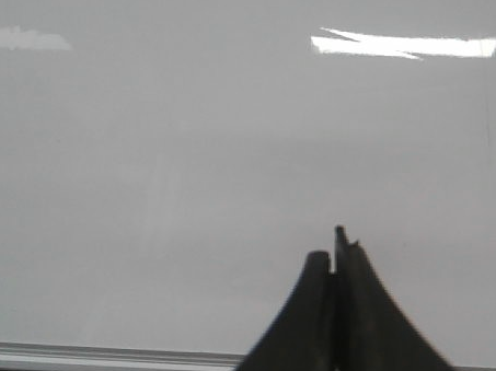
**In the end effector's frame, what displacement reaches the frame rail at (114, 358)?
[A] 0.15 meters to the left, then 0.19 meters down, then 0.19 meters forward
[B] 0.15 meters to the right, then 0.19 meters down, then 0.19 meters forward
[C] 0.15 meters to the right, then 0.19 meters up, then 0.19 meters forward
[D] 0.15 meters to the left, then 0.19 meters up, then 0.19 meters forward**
[A] 0.15 meters to the left, then 0.19 meters down, then 0.19 meters forward

